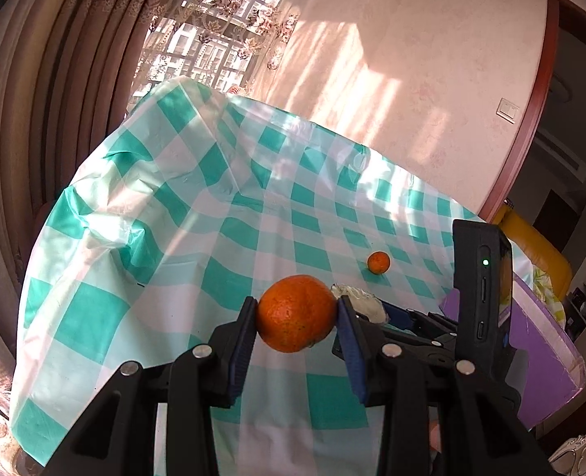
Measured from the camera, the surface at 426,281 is 18.3 inches away.
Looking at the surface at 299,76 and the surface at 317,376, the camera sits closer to the surface at 317,376.
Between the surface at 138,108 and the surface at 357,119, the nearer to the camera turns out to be the surface at 138,108.
